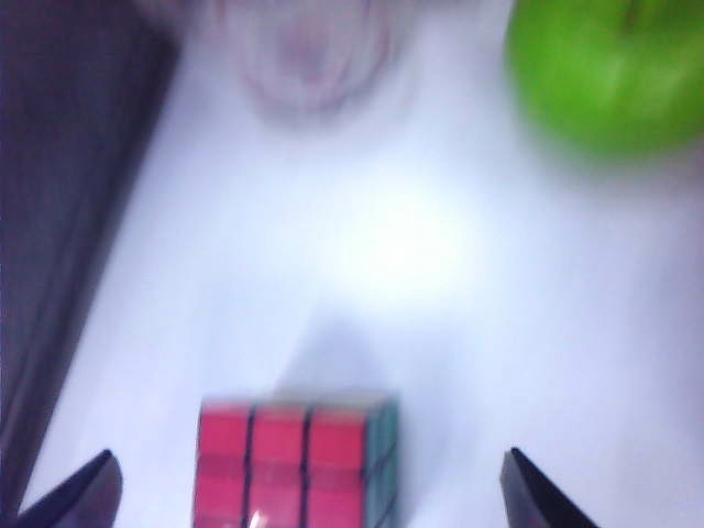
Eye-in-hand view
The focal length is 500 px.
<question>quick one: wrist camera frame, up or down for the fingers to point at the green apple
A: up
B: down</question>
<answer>A</answer>
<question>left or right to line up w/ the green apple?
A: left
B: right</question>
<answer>B</answer>
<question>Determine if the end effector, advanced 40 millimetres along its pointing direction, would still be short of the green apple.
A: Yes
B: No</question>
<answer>A</answer>
